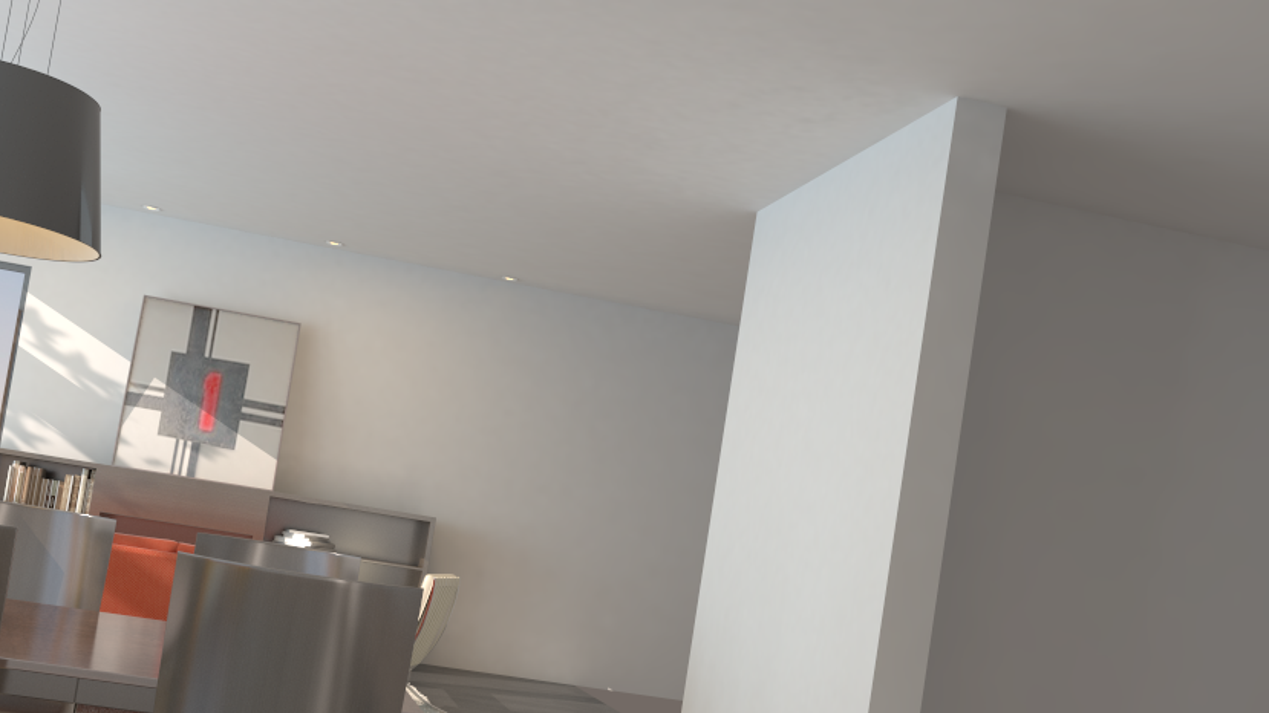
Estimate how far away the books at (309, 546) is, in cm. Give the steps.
Opposite edges: (273, 542), (334, 546)
Actual size ≈ 46.1 cm
Size in pixels = √((334 − 273)² + (546 − 542)²) = 61 px
Focal length ≈ 1360 px
Distance = focal length × actual size ÷ size in pixels = 1360 × 46.1 ÷ 61 = 1027.8 cm
